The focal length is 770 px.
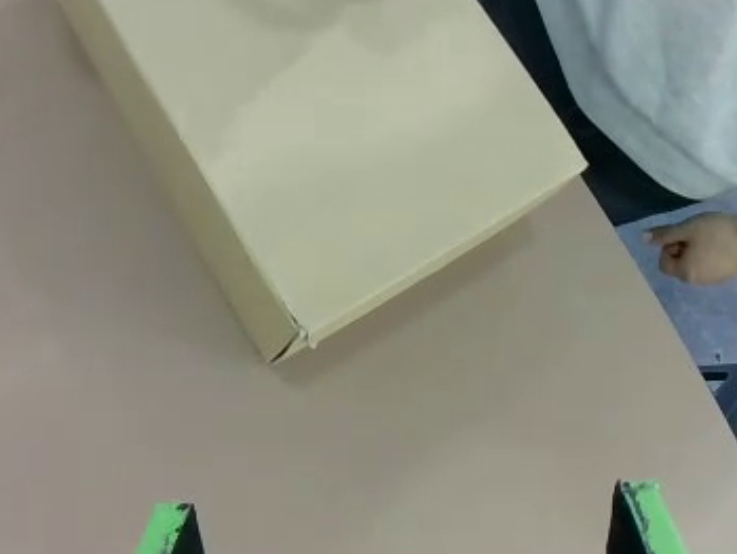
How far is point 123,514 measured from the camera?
0.455 metres

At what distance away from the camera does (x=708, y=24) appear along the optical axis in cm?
56.1

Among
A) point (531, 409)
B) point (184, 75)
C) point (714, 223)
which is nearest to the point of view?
point (184, 75)

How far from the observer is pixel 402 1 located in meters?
0.458

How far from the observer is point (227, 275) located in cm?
47.0

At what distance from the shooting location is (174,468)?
47.1 centimetres

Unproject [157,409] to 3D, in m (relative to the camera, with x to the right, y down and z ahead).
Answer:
(-0.136, 0.086, 0.477)

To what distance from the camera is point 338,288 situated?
1.319 feet

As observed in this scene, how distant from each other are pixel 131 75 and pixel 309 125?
113 mm

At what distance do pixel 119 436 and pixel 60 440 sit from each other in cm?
3.9

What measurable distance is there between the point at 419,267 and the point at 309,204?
69 millimetres

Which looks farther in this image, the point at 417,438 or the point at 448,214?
the point at 417,438

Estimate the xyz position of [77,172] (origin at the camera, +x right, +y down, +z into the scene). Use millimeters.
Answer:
(-202, -72, 500)

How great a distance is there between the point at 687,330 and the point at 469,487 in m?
1.325

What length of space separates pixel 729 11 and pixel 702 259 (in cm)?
28.2

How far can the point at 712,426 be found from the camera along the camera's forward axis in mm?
584

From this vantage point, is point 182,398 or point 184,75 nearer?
point 184,75

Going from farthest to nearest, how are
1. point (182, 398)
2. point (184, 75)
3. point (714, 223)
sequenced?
1. point (714, 223)
2. point (182, 398)
3. point (184, 75)

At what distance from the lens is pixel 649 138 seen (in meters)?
0.704

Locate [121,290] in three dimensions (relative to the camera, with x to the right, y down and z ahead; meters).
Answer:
(-0.164, 0.010, 0.489)

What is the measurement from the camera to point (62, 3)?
0.513 m

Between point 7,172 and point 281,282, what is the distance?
237 millimetres

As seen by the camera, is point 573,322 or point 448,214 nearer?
point 448,214
